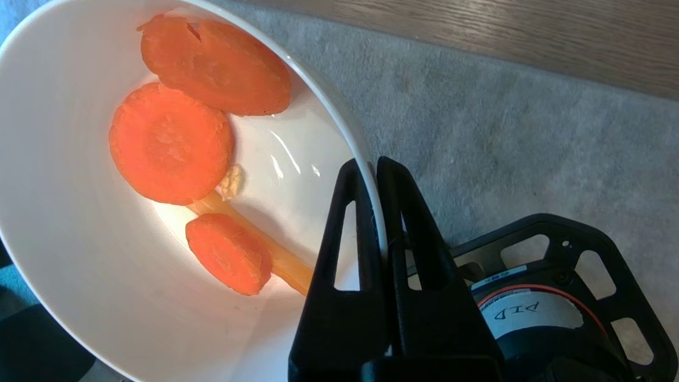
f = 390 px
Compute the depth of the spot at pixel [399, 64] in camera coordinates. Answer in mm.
Around 739 mm.
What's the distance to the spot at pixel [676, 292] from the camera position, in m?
Roughly 0.703 m from the viewpoint.
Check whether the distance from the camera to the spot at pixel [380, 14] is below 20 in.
No.
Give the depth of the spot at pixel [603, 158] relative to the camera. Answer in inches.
26.9 in from the camera.
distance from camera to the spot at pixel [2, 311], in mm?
Close to 1140 mm.
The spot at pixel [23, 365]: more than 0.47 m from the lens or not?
Yes.
